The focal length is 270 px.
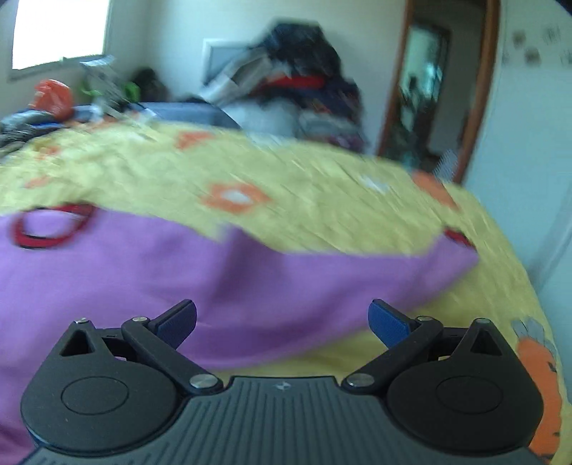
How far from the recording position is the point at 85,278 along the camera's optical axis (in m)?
0.208

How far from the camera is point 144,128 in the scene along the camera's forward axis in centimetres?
66.4

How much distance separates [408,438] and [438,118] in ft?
12.253

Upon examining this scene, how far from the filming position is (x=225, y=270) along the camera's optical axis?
226 millimetres

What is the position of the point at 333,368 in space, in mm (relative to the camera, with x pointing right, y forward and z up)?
(37, 183, -97)

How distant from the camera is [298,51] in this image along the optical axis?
1554 mm

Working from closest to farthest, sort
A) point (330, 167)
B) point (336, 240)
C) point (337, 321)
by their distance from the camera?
point (337, 321), point (336, 240), point (330, 167)

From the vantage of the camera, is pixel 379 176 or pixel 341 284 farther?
pixel 379 176

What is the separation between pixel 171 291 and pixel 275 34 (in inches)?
81.49

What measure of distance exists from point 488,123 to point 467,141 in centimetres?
16.4

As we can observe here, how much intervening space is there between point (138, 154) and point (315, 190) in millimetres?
385

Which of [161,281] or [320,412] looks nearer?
[320,412]

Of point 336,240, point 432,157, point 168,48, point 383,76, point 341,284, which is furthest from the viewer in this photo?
point 432,157

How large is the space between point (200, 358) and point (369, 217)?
11.75 inches

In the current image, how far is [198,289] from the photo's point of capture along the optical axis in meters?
0.228

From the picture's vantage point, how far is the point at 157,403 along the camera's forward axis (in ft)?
0.147

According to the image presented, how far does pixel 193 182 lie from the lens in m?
0.410

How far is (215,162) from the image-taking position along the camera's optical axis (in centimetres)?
49.0

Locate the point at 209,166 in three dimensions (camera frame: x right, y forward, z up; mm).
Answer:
(-136, 469, 135)

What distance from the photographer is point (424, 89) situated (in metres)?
2.603

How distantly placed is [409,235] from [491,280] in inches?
5.47

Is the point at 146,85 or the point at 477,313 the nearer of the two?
the point at 477,313

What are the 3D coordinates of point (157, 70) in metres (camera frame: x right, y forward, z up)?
(-1.418, 2.314, 1.906)
